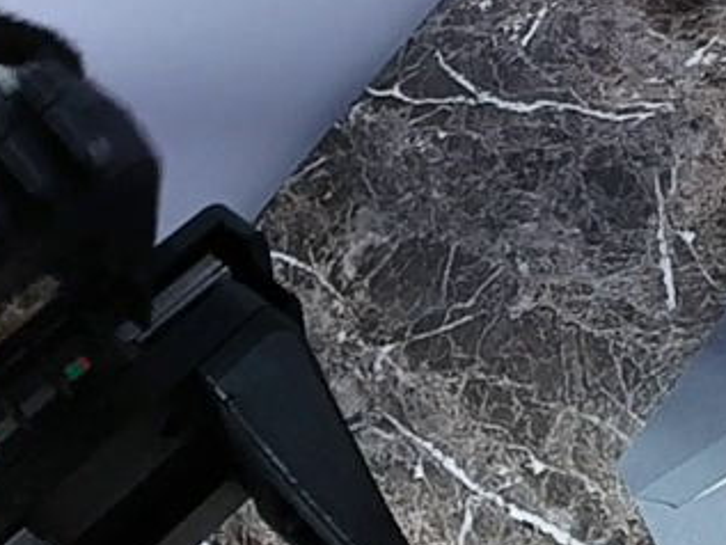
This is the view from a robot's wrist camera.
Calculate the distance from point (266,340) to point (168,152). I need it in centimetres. 54.2 cm
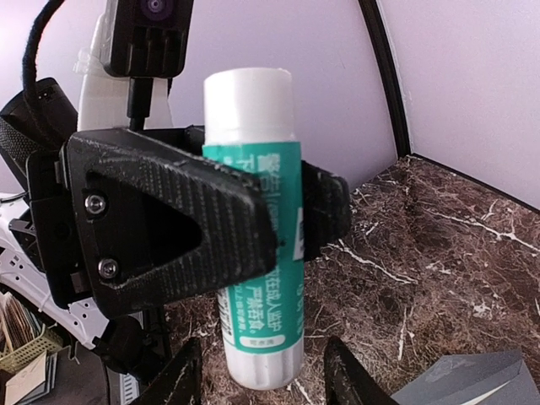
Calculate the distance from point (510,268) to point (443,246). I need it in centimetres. 12.9 cm
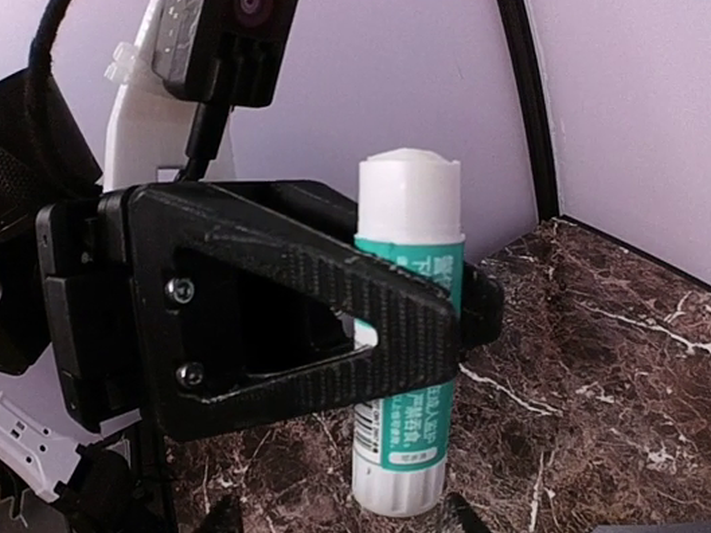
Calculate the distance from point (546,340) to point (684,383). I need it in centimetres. 17.7 cm
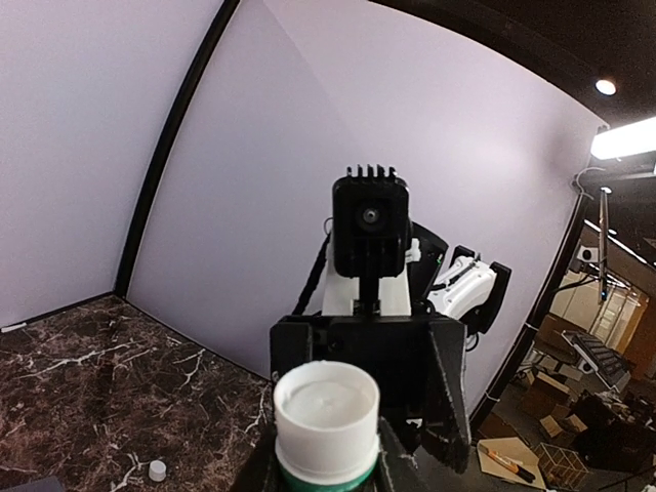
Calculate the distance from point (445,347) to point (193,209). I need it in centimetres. 79.7 cm
